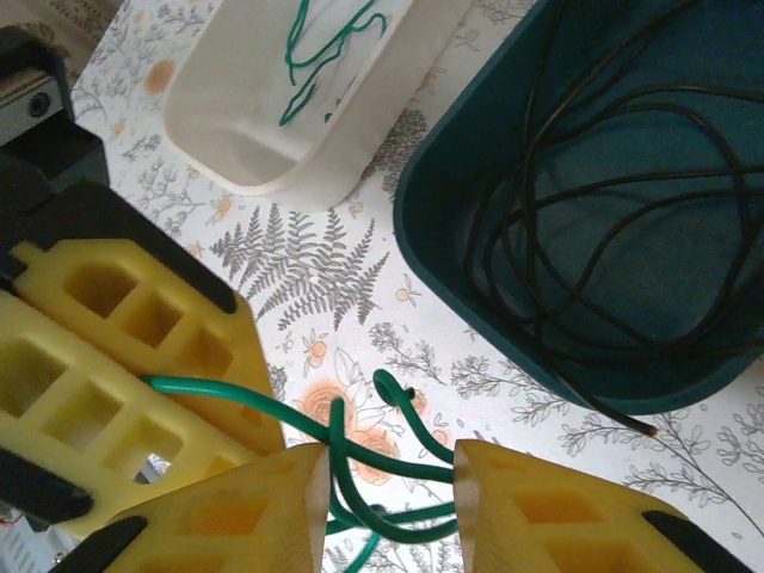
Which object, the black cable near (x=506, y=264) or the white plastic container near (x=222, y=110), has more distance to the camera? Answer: the white plastic container
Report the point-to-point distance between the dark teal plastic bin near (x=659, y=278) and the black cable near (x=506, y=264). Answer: Best guess: 7.6 cm.
